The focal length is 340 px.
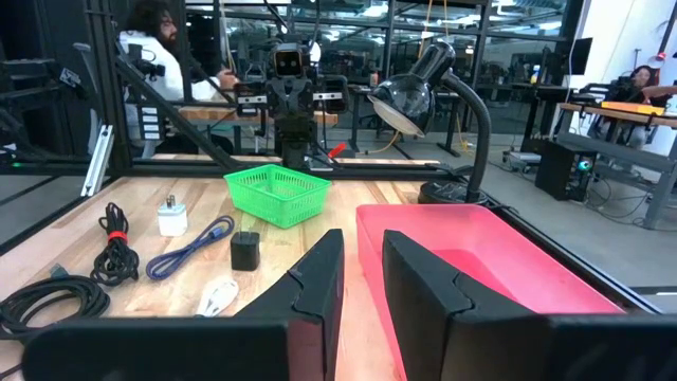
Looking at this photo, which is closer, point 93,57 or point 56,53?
point 93,57

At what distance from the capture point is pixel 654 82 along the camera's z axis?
2.96 meters

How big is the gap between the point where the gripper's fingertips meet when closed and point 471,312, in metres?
0.05

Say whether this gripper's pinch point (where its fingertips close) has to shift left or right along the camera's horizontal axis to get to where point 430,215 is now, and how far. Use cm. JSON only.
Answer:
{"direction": "right", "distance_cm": 11.9}

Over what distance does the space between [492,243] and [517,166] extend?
3821mm

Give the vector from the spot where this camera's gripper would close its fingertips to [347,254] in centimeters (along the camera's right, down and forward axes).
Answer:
(0.3, 7.2, 36.5)

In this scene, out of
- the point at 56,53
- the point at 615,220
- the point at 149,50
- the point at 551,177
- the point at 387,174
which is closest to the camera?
the point at 387,174

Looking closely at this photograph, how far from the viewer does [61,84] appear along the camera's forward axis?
1.19 metres

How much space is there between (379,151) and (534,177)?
1.72 meters

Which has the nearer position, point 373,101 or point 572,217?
point 373,101

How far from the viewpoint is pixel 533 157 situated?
12.416 feet

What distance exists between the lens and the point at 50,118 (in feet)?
8.28

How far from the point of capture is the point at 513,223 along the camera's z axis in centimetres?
58.1

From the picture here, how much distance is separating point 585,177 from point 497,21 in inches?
94.74

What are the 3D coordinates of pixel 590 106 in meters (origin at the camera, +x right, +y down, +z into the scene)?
(2.238, -0.728, 2.998)

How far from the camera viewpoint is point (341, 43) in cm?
405.2

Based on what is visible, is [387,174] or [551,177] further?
[551,177]

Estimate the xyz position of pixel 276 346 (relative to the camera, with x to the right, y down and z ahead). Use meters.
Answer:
(-0.006, 0.016, 0.034)

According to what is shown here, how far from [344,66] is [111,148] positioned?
3.74 meters

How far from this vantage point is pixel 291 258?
17.92 inches

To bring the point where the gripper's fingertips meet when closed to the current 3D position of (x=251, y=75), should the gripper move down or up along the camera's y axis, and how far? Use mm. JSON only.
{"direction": "up", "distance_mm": 209}

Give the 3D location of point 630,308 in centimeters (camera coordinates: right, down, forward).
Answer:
(32.3, 13.2, 37.4)

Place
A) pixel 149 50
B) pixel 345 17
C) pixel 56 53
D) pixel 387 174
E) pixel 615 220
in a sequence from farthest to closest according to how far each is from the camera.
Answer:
pixel 345 17, pixel 615 220, pixel 56 53, pixel 149 50, pixel 387 174

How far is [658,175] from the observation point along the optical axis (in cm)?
281.2

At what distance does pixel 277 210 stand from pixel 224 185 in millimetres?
229

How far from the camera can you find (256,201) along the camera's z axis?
55.1cm

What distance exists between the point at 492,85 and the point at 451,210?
4.56m
